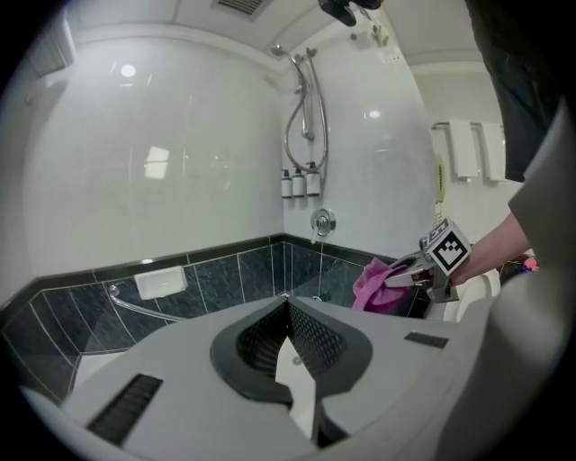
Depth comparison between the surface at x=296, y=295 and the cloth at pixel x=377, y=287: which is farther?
Looks like the surface at x=296, y=295.
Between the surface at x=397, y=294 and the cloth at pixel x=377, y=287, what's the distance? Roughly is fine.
About 2 in.
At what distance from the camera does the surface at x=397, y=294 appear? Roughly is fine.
I'd say 9 in.
